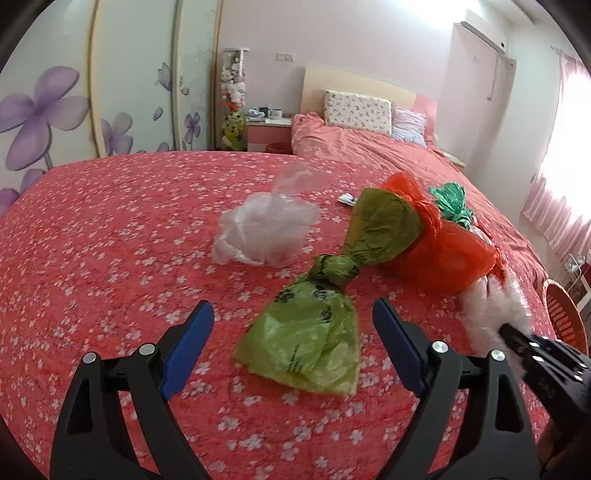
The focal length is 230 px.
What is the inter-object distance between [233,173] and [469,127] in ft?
10.640

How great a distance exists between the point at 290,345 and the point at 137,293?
0.140m

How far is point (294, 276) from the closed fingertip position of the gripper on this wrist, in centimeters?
7.6

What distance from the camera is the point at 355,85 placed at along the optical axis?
5.922 feet

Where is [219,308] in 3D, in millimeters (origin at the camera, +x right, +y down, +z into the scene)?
(-60, 53, 170)

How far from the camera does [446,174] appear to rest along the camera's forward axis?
1.421 metres

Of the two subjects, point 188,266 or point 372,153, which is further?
point 372,153

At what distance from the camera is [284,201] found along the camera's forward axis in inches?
7.73

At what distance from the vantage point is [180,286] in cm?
17.9

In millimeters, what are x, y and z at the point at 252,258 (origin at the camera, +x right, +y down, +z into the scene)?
(-37, 14, 196)

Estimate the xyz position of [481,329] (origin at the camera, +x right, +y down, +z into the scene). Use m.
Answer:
(0.185, 0.087, 0.156)

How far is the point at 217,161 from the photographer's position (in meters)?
0.383

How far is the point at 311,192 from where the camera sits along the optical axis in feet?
1.073

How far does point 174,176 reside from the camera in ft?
1.083

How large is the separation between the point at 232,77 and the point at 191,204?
2.066 m

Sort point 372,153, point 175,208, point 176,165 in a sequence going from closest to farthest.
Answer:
1. point 175,208
2. point 176,165
3. point 372,153

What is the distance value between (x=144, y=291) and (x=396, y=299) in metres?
0.231

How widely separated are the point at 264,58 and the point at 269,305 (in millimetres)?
2402

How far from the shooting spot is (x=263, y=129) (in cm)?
184.6

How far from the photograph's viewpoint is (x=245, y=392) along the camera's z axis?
4.85 inches

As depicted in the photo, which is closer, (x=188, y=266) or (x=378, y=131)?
(x=188, y=266)

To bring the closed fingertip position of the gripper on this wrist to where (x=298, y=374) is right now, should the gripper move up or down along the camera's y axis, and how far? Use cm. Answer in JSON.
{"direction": "down", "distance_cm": 4.9}

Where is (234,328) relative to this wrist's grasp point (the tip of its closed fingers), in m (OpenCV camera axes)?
(-0.045, 0.030, 0.028)

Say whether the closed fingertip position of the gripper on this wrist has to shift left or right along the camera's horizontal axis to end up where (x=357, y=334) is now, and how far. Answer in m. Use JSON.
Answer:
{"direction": "right", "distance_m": 0.047}

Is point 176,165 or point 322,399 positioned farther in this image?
point 176,165

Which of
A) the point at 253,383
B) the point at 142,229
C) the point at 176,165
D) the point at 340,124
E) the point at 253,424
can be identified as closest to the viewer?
the point at 253,424

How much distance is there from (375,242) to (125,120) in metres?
1.255
